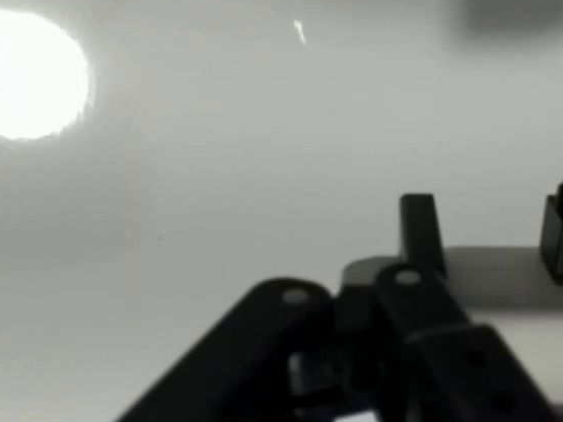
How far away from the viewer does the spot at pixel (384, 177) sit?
0.273 m

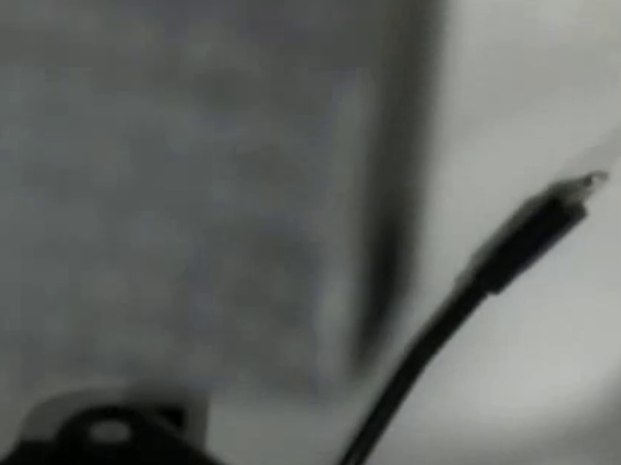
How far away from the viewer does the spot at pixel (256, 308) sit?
0.187 m

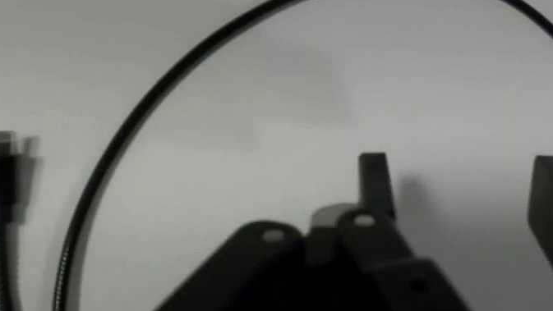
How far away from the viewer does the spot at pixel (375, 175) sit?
0.148 m

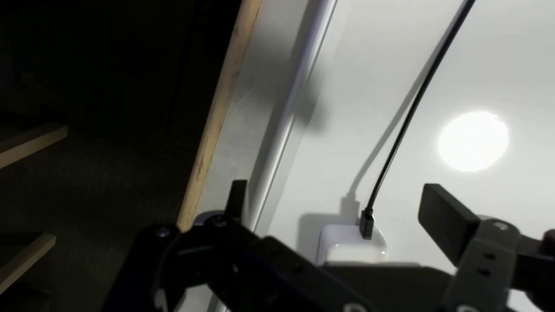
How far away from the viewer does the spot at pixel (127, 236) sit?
1.185 m

